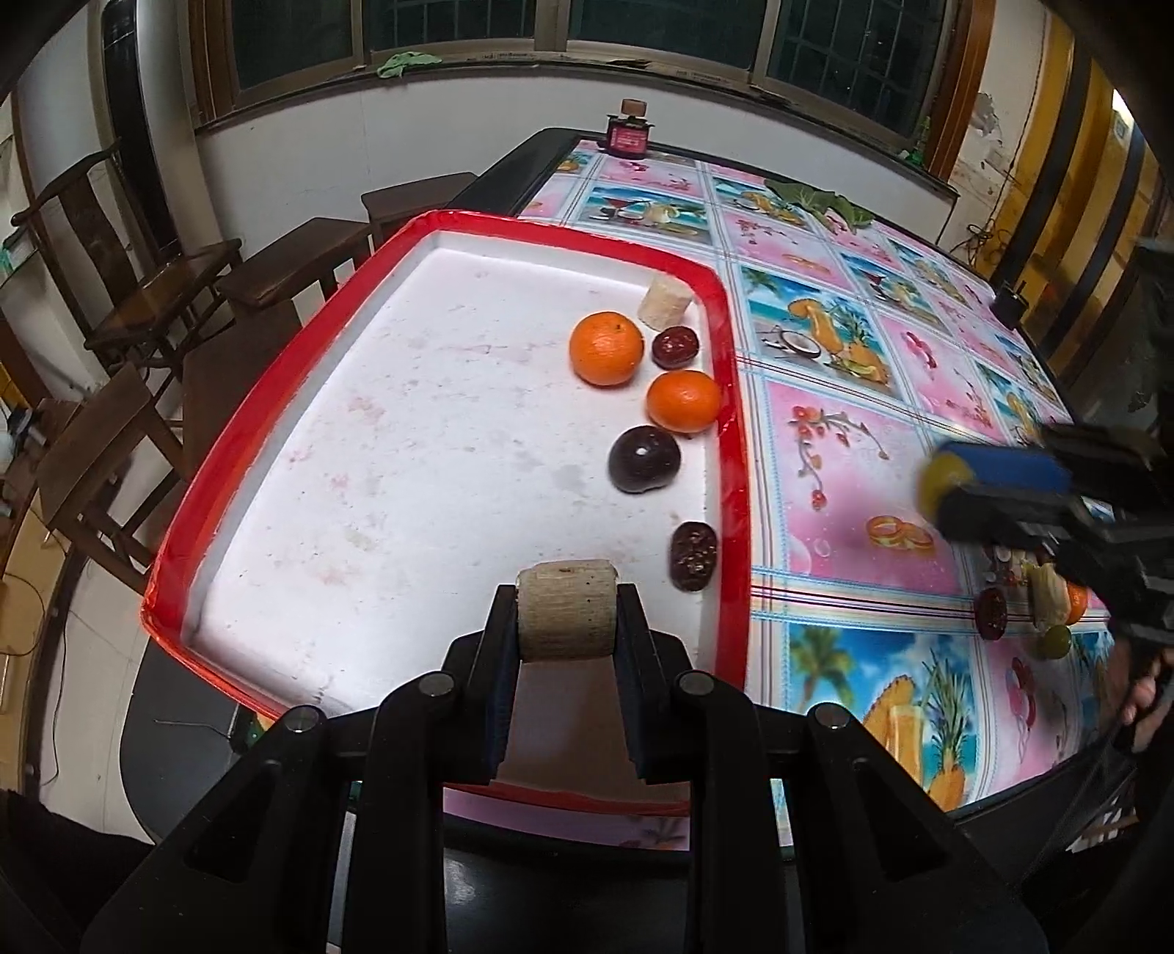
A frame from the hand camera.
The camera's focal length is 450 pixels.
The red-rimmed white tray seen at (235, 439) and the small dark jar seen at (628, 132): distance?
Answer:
About 0.606 m apart.
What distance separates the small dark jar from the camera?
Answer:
I'd say 0.479 m.
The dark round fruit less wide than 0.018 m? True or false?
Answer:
False.
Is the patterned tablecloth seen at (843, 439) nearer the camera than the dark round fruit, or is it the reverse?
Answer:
Looks like the dark round fruit.
